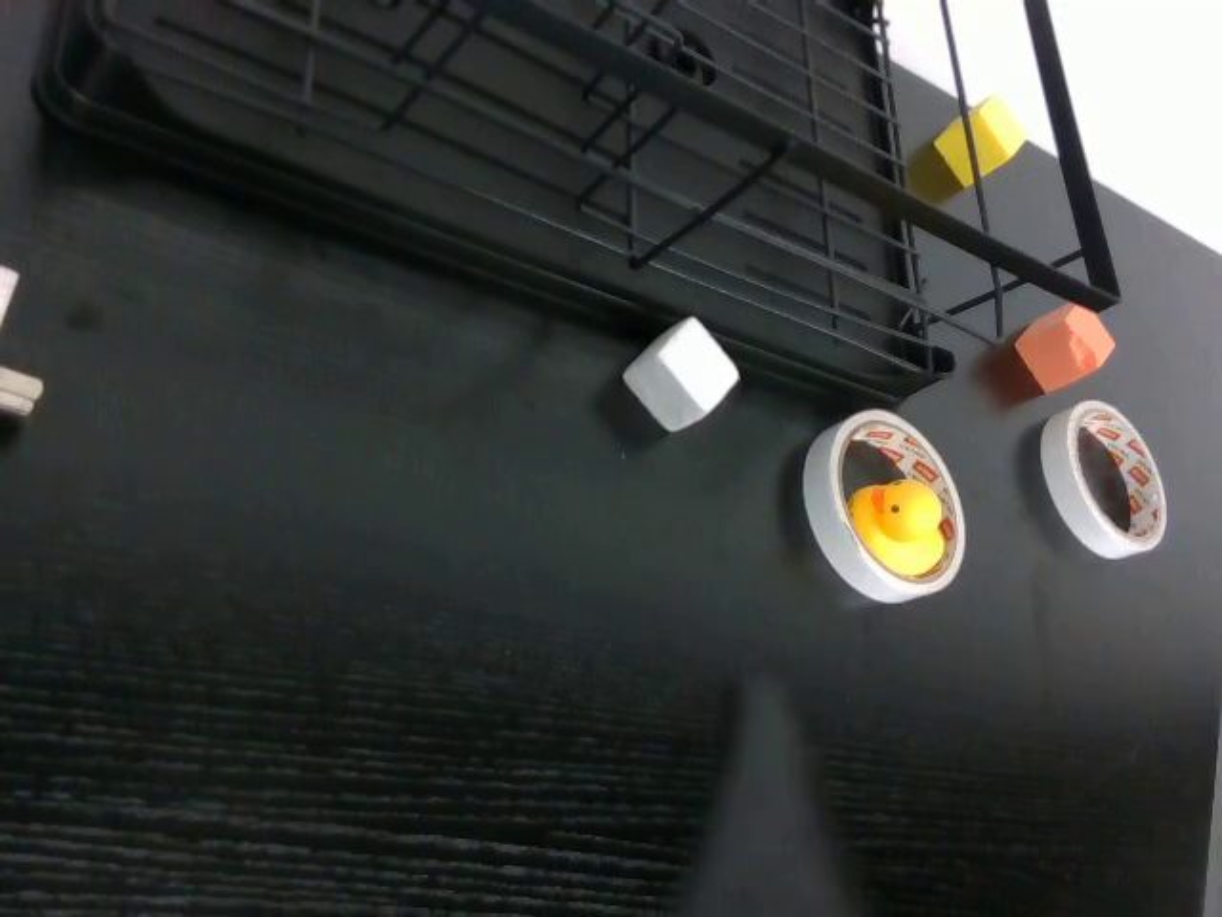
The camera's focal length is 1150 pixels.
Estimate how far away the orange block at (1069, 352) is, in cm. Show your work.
Actual span ≈ 4.3 cm
Edges: (1046, 316), (1084, 375)
Span in the image = √((1084 − 1046)² + (375 − 316)²) = 70 px
Depth = focal length × actual span ÷ span in the image = 1150 × 4.3 ÷ 70 = 70.6 cm
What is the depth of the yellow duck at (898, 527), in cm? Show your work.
Actual span ≈ 4.5 cm
Edges: (890, 484), (907, 576)
Span in the image = √((907 − 890)² + (576 − 484)²) = 94 px
Depth = focal length × actual span ÷ span in the image = 1150 × 4.5 ÷ 94 = 55.1 cm
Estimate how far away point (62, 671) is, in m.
0.350
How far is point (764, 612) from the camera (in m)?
0.521
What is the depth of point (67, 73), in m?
0.409
